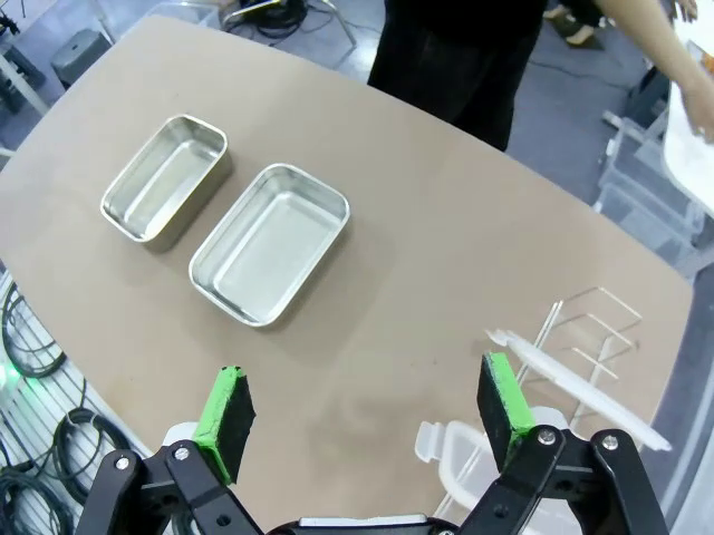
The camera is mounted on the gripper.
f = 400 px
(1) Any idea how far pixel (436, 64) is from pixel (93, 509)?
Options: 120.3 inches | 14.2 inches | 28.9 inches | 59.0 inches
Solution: 28.9 inches
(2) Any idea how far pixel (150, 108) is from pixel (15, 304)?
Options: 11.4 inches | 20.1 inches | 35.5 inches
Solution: 20.1 inches
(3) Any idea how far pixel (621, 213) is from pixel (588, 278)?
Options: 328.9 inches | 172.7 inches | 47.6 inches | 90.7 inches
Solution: 47.6 inches
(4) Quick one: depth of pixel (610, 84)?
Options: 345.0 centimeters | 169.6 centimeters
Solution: 169.6 centimeters
